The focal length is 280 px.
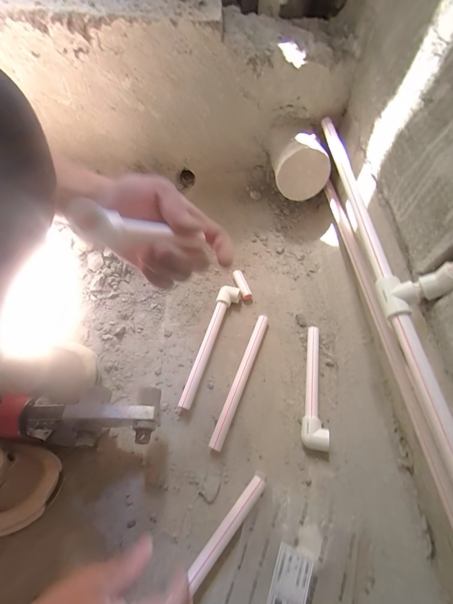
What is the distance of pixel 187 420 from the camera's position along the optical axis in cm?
46.3

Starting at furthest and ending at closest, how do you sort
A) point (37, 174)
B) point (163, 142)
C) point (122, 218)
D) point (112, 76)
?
point (163, 142), point (112, 76), point (122, 218), point (37, 174)

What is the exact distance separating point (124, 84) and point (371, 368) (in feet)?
2.344

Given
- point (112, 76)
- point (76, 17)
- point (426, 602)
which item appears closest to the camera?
point (426, 602)

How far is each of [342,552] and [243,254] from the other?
20.56 inches

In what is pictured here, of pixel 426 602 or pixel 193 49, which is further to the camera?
pixel 193 49

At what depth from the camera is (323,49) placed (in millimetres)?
559

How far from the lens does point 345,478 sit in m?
0.418

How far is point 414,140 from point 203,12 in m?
0.438

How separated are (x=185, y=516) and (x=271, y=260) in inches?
19.14

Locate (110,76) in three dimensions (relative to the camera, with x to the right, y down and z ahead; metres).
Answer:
(-0.229, -0.445, 0.559)

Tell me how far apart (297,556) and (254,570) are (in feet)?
0.189

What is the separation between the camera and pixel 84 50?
1.726 feet

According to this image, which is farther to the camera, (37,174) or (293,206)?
(293,206)

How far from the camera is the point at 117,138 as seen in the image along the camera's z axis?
0.652 metres

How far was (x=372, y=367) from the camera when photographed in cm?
47.2

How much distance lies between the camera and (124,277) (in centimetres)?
60.2

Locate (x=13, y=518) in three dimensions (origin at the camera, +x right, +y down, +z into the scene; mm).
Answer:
(-267, 272, 357)

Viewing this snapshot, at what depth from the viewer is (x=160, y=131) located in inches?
25.40

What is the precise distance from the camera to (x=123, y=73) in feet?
1.825

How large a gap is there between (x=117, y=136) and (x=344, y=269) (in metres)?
0.584

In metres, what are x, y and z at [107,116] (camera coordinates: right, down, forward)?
(-0.260, -0.404, 0.618)
